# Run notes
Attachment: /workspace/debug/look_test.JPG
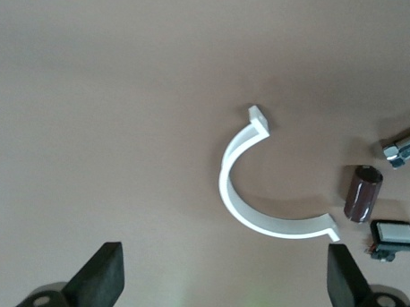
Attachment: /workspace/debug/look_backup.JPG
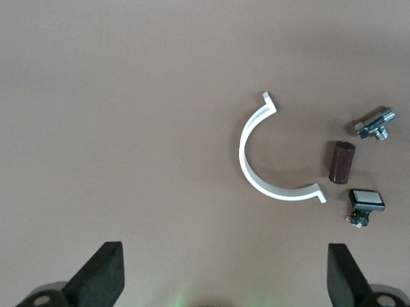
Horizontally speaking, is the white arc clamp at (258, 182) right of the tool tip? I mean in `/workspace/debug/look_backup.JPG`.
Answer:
yes
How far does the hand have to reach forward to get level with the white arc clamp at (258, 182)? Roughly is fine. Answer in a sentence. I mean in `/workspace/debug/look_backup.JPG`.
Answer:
The forward distance from the fingertips along the approach axis to the white arc clamp at (258, 182) is 38cm.
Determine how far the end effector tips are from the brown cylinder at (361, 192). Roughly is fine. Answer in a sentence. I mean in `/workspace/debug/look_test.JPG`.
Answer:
The brown cylinder at (361, 192) lies roughly 24cm from the fingertips.
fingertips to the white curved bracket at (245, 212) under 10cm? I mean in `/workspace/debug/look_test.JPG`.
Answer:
no
